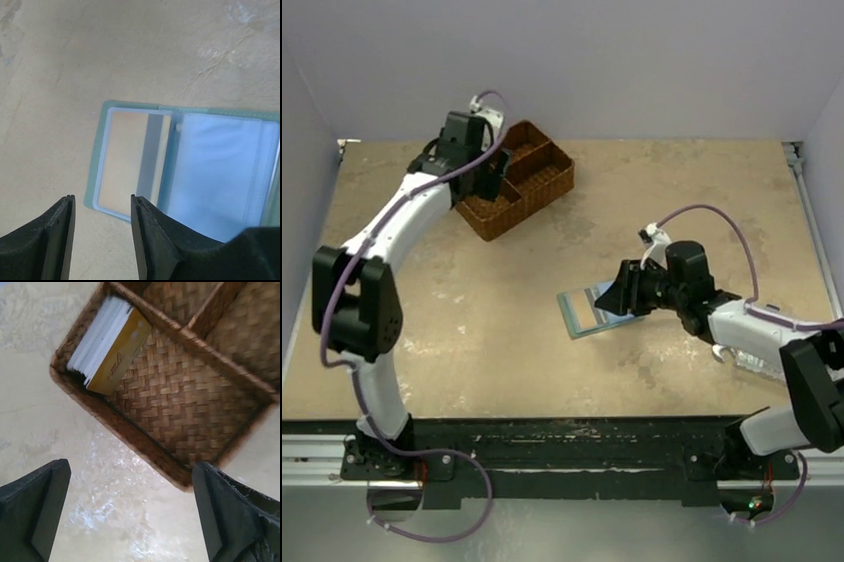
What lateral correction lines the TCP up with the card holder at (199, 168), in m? right by 0.069
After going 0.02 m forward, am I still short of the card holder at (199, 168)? Yes
